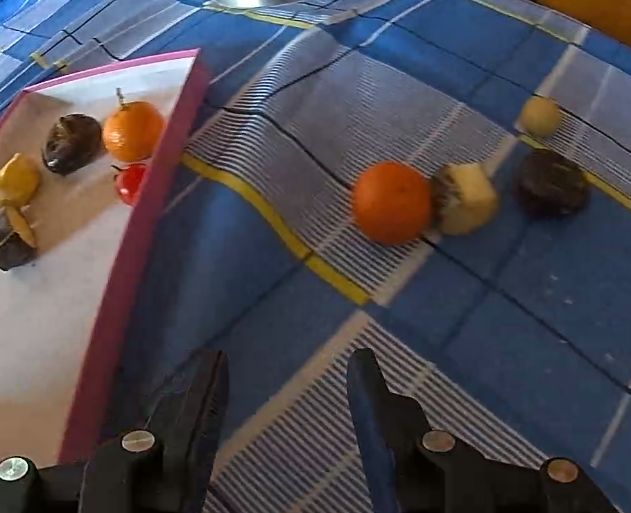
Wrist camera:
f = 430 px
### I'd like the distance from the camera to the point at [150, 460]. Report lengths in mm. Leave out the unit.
70

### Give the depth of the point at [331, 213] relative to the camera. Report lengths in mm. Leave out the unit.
226

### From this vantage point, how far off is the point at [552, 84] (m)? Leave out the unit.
0.269

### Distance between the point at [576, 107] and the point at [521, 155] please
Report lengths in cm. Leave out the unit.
7.9

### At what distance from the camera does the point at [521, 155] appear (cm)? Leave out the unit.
23.8

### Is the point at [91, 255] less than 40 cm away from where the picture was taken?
Yes.

